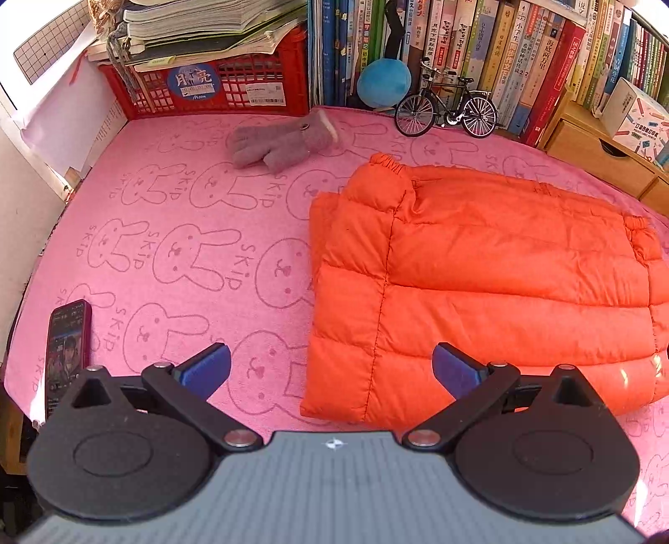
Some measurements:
**Question:** Estimate depth: the point at (155, 424). Round it.
**Answer:** 2 inches

**Question:** What's the camera depth reading for the point at (530, 457)? Round it.
**Answer:** 2 inches

**Question:** Report the depth value at the point at (369, 208). Round it.
**Answer:** 10 inches

**Question:** What's the depth to the point at (67, 293)? Round it.
**Answer:** 12 inches

